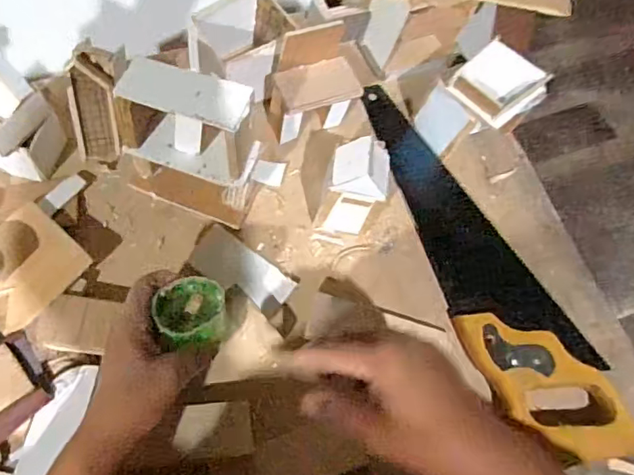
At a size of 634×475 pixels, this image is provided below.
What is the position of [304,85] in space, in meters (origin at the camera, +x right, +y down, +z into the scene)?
(-0.017, -0.148, 0.522)

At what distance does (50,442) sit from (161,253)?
193 millimetres

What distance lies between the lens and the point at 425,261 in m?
0.54

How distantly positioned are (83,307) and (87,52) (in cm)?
24.0

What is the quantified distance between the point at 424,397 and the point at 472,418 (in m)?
0.03

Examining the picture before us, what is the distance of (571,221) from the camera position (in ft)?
5.28

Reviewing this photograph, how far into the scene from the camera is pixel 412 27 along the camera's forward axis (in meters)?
0.60

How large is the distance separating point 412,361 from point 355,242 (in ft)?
0.61

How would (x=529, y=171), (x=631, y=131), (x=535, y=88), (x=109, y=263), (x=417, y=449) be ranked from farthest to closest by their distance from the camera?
(x=631, y=131) → (x=529, y=171) → (x=535, y=88) → (x=109, y=263) → (x=417, y=449)

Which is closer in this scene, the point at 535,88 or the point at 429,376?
the point at 429,376

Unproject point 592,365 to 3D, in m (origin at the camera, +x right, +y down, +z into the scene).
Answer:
(0.226, 0.110, 0.521)

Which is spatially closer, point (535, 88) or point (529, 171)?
point (535, 88)

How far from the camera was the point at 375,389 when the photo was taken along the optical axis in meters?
0.35

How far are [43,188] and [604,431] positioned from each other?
124.0 cm

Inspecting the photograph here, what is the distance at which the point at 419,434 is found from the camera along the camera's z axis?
0.34 metres

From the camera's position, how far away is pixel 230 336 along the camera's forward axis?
46.5 centimetres

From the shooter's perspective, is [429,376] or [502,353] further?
[502,353]

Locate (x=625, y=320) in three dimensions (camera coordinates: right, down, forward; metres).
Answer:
(0.691, 0.193, 1.435)

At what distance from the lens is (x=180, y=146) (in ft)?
1.50

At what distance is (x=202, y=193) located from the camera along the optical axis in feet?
1.69

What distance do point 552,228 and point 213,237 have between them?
32.9 cm

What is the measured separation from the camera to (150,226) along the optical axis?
0.51 meters

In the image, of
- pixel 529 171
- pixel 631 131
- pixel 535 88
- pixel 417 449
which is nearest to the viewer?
pixel 417 449
